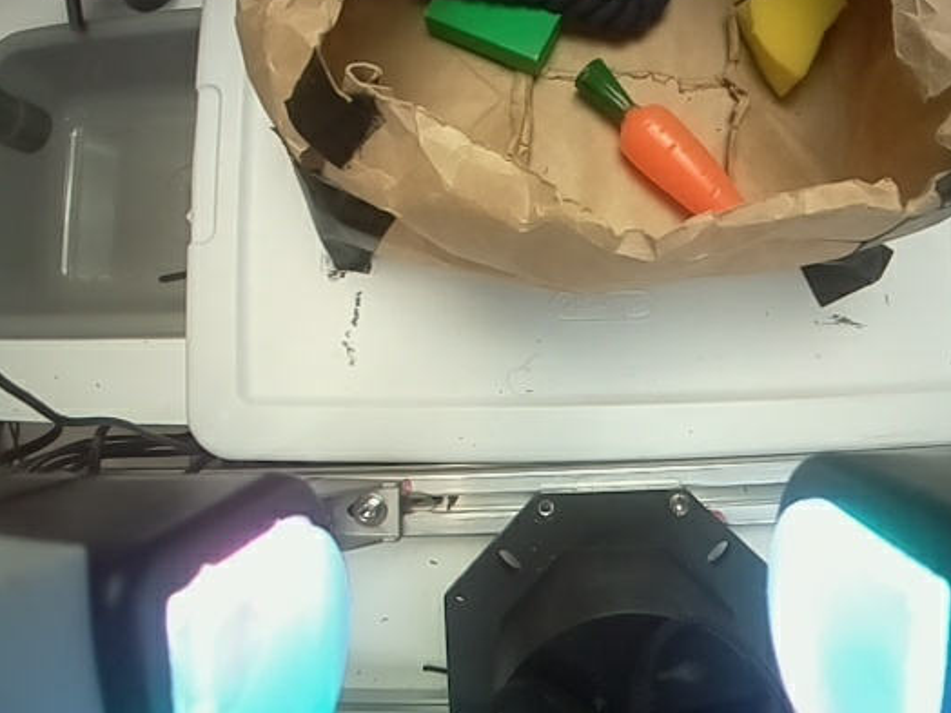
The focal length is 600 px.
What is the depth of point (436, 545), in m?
0.28
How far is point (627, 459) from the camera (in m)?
0.28
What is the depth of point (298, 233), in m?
0.30
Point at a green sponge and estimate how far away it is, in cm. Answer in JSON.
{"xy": [512, 37], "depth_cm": 28.3}
